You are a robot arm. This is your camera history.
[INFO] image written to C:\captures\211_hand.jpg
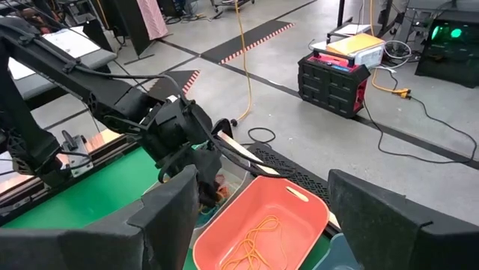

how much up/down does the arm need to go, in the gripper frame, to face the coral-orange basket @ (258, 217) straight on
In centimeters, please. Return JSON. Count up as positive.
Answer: {"up_cm": -26.2}
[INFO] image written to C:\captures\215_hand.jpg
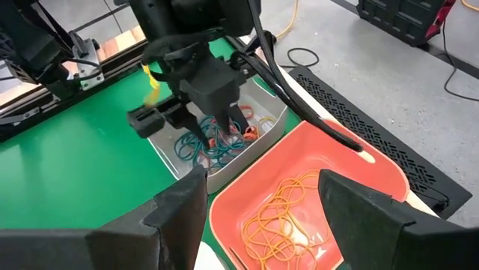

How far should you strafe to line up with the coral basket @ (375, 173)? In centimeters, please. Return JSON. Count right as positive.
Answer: {"right_cm": 15.9}
